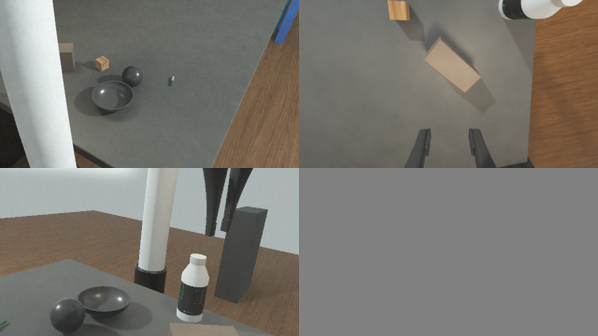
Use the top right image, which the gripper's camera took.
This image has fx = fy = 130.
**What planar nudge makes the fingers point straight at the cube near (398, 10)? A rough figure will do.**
Shift it 8 cm to the left and 8 cm up.

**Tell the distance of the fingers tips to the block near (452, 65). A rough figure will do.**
Around 14 cm, I'd say.

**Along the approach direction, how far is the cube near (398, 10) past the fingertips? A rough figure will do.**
18 cm in the pointing direction.

